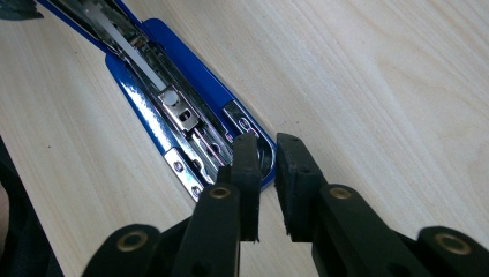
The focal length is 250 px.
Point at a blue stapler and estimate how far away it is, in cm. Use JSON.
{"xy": [194, 117], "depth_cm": 14.7}
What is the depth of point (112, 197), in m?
0.162
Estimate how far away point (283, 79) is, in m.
0.163
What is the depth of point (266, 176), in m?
0.136
